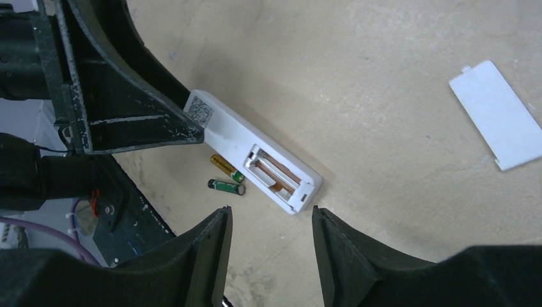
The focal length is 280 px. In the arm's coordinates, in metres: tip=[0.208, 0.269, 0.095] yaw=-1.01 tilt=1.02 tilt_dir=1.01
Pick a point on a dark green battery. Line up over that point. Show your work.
Dark green battery: at (232, 188)
Where the gripper would land: (335, 196)
Offset right in the image ≈ -0.100 m
Offset up in the image ≈ 0.004 m
Image right, in the arm's axes = (cos(yaw), sin(yaw)) = (cos(-1.01), sin(-1.01)) = (0.532, -0.847)
Image up, in the arm's axes = (-sin(yaw), cos(yaw)) = (0.847, 0.532)
Move = offset right × image right + offset up × image up = -0.100 × (0.532, -0.847) + 0.004 × (0.847, 0.532) = (-0.050, 0.087) m
New position = tip + move = (0.208, 0.269) + (-0.050, 0.087) = (0.158, 0.356) m
Length of the move = √((-0.050)² + 0.087²) = 0.100 m
Lined up to begin with (within 0.02 m)? 0.100 ≥ 0.02, so no
